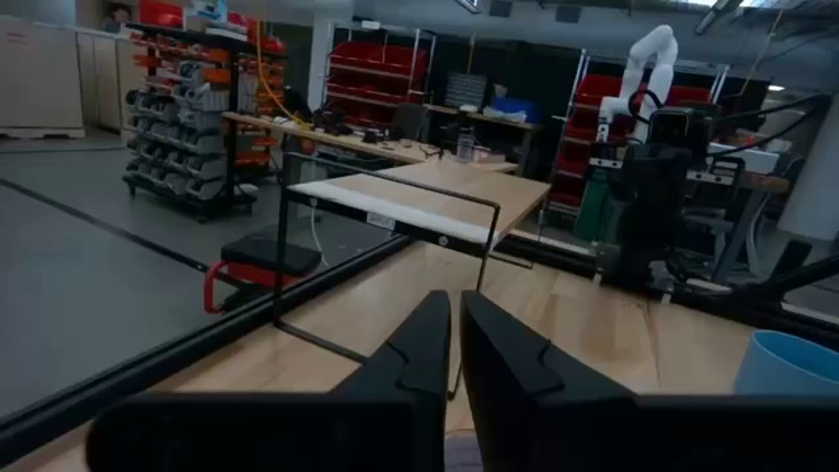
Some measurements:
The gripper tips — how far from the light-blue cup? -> Measured from the fingertips, the light-blue cup is 34.6 cm away.
